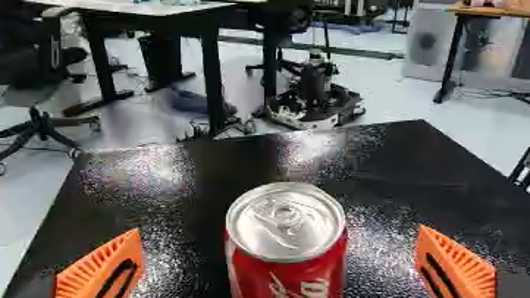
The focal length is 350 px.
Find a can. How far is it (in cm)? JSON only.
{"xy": [287, 228], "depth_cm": 15.5}
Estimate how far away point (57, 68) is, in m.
1.76
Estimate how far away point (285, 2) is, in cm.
206.4
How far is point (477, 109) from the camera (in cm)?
275.5
